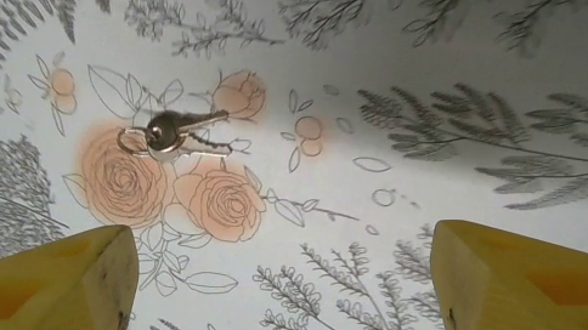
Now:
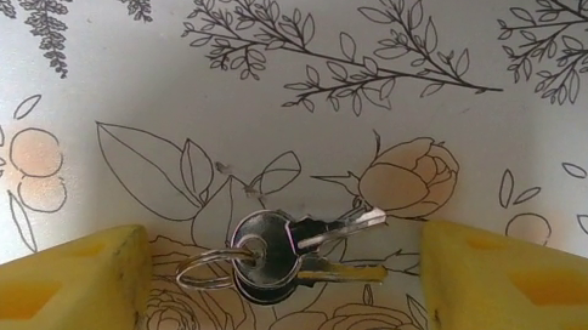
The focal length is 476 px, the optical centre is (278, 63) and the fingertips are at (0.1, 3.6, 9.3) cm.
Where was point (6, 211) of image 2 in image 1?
[50, 113]
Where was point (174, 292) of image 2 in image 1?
[126, 159]
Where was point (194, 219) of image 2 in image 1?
[134, 118]
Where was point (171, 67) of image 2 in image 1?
[120, 35]
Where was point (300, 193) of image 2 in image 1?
[184, 103]
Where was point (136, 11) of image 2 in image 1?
[103, 7]
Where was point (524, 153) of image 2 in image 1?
[300, 79]
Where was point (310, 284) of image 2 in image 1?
[188, 154]
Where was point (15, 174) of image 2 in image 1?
[54, 93]
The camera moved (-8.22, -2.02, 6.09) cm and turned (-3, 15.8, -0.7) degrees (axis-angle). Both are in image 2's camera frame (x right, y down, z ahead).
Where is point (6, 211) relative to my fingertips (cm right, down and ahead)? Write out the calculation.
Match in image 1: (50, 113)
Lens distortion: small
With the camera's turn undone = (50, 113) rotated by (3, -15.8, 0.7) degrees = (-141, 91)
Shift in x = -141 - 6 = -147 px
Pixels from centre = -141 - 278 = -419 px
Depth = (focal length · move right - pixels from centre · move ahead) / shift = (476 · (-8.22) - (-419) · 6.09) / (-147) = (-3912.72 - (-2551.71)) / (-147) = -1361.01 / (-147) = 9.3 cm
Right of the camera = (x - centre x) · depth / focal length = (6 - 278) · 9.3 / 476 = -5.3 cm
Down from the camera = (y - centre y) · depth / focal length = (211 - 63) · 9.3 / 476 = 2.9 cm
From the fingertips = (right, down, depth) - fingertips = (-5.3, 2.9, 9.3) - (0.1, 3.6, 9.3) = (-5.4, -0.7, 0.0) cm
Between the fingers? no
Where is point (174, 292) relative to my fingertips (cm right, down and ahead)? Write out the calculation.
Match in image 1: (126, 159)
Lens distortion: small
With the camera's turn undone = (126, 159) rotated by (3, -15.8, 0.7) degrees = (-36, 142)
Shift in x = -36 - 174 = -210 px
Pixels from centre = -36 - 278 = -314 px
Depth = (focal length · move right - pixels from centre · move ahead) / shift = (476 · (-8.22) - (-314) · 6.09) / (-210) = (-3912.72 - (-1912.26)) / (-210) = -2000.46 / (-210) = 9.5 cm
Right of the camera = (x - centre x) · depth / focal length = (174 - 278) · 9.5 / 476 = -2.1 cm
Down from the camera = (y - centre y) · depth / focal length = (292 - 63) · 9.5 / 476 = 4.6 cm
From the fingertips = (right, down, depth) - fingertips = (-2.1, 4.6, 9.5) - (0.1, 3.6, 9.3) = (-2.2, 1.0, 0.2) cm
Between the fingers? maybe
